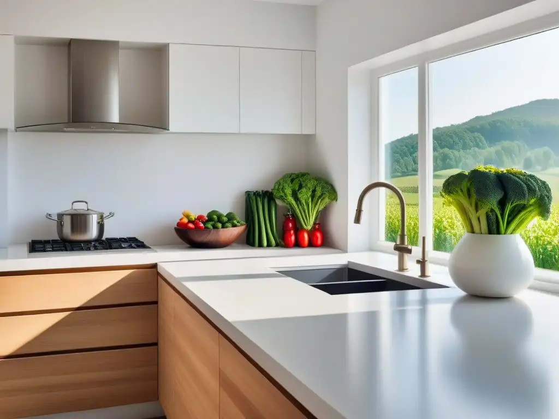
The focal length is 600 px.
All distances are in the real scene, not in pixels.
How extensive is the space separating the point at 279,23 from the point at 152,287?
1822mm

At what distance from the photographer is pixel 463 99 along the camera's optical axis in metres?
2.77

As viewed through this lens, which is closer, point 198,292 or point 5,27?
point 198,292

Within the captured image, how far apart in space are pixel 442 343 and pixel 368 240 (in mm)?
2207

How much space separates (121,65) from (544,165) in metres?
2.54

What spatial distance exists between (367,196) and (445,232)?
0.74 metres

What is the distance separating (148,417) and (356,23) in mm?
2418

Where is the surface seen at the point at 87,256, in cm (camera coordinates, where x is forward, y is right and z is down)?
(297, -95, 23)

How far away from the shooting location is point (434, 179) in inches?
117

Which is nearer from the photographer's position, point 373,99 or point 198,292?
point 198,292

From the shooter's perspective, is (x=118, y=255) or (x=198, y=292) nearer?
(x=198, y=292)

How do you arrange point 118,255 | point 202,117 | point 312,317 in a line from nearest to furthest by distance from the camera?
point 312,317, point 118,255, point 202,117

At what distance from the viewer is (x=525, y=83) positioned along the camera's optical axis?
7.79 feet

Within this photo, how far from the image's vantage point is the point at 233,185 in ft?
12.8

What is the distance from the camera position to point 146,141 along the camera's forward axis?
3738 millimetres

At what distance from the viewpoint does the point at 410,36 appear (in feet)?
9.23

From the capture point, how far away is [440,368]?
1177 mm

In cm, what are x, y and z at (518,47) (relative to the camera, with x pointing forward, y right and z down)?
(242, 97, -66)

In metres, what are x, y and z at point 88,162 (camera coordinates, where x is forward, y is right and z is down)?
(3.63, -1.16, -0.29)

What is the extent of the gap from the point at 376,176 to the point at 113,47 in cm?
170

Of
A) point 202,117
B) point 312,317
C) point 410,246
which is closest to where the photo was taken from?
point 312,317

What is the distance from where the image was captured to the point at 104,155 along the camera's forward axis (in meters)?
3.66

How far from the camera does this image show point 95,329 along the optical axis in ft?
9.86
